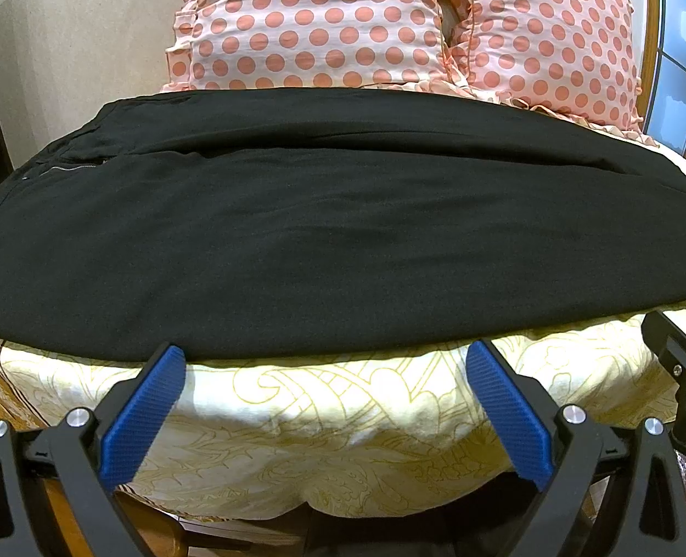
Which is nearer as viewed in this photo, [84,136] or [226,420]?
[226,420]

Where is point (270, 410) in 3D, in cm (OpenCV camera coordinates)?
(-2.4, 4.5, 10.6)

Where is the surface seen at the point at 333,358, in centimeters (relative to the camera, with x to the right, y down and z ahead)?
(-0.3, 2.9, 12.1)

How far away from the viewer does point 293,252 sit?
161 millimetres

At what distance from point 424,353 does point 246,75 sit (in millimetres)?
475

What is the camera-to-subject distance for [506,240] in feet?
0.559

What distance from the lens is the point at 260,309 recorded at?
13.3cm

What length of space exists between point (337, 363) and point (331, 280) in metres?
0.041

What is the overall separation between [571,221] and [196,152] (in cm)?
28.7

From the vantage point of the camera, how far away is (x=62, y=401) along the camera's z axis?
100 mm

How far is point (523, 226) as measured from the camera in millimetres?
181

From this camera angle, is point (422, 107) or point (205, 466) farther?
point (422, 107)

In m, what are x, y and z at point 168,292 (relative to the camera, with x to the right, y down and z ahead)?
(-0.079, 0.007, 0.139)

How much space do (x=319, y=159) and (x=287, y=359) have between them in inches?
6.70

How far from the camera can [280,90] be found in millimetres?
380

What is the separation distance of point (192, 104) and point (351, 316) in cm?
37.3

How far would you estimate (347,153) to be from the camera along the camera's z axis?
0.810ft

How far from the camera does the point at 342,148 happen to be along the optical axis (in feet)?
0.841

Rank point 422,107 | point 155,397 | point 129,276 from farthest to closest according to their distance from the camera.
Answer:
point 422,107 > point 129,276 > point 155,397

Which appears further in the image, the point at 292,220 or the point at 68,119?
the point at 68,119

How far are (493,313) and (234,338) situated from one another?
0.104 metres

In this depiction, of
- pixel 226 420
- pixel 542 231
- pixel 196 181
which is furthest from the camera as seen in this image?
pixel 196 181

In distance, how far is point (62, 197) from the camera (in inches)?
7.79
